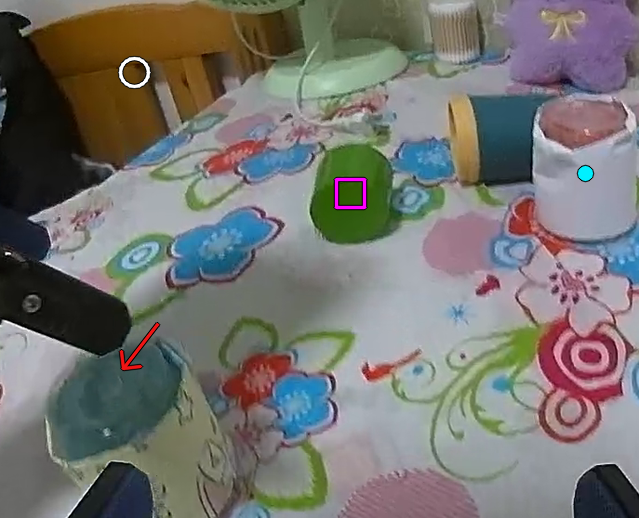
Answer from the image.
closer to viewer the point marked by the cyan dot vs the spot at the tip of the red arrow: the spot at the tip of the red arrow
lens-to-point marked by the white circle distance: 94.9 centimeters
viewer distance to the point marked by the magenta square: 35.3 centimeters
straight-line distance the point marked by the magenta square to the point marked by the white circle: 75.1 centimeters
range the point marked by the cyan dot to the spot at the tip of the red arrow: 26.0 centimeters
